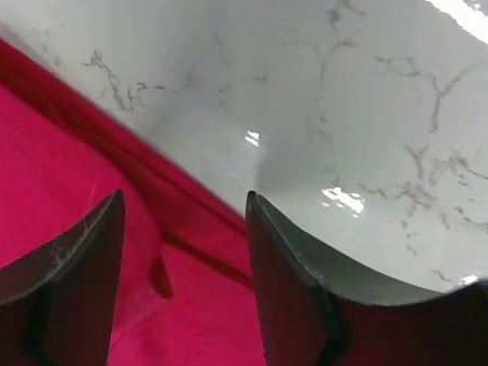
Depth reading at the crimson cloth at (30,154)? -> 177 millimeters
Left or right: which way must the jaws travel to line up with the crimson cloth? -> Left
